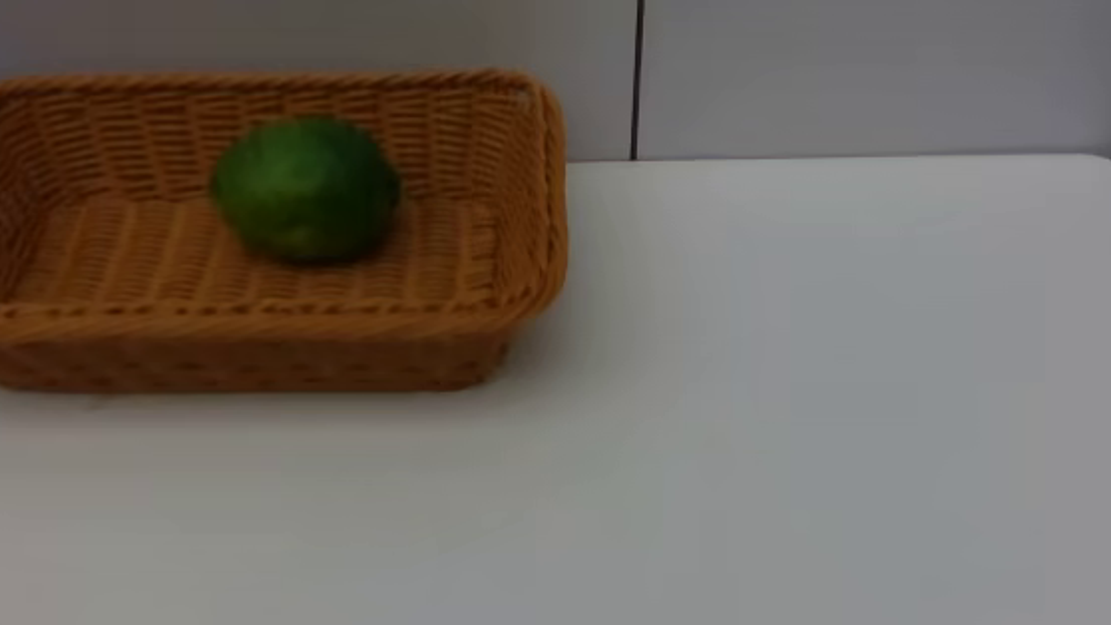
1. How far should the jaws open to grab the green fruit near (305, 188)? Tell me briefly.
Best guess: 3.6 inches.
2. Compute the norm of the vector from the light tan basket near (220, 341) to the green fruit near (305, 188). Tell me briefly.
It's about 4.3 inches.
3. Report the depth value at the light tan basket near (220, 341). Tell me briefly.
19.6 inches from the camera.
